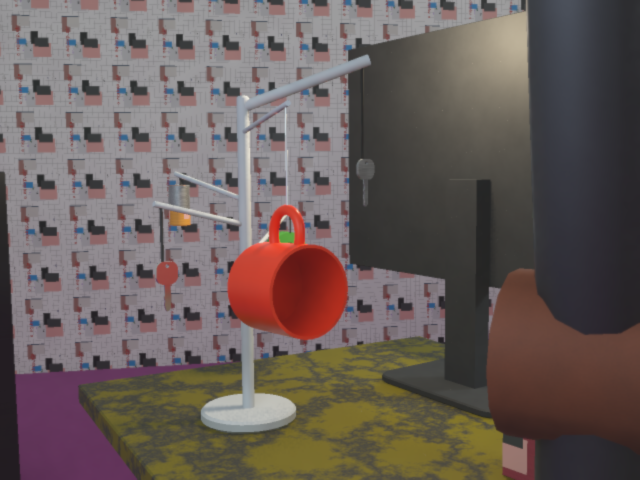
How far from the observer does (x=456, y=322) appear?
995 millimetres

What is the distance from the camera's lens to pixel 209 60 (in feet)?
12.803

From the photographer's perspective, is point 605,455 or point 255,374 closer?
point 605,455

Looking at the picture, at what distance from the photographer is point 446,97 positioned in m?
1.021

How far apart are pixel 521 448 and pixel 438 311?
3.594 metres

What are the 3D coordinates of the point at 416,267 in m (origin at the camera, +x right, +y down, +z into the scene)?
(0.140, 0.040, 1.093)

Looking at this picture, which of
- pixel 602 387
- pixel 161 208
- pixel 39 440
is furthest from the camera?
pixel 39 440

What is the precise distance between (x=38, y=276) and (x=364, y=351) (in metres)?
3.028

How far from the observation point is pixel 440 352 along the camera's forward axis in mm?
1208

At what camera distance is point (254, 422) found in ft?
2.779

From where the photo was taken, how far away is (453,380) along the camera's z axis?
100.7 cm

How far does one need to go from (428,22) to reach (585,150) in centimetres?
396.5

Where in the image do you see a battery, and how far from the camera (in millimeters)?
(180, 199), 927 millimeters

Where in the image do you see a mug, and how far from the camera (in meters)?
[296, 285], 0.769 meters

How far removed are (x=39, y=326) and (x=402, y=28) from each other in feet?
8.112

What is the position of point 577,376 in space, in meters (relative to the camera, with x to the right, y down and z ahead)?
(0.120, 0.063, 0.351)

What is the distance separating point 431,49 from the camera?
1039 millimetres

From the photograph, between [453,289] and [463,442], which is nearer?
[463,442]

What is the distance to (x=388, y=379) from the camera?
1033 millimetres
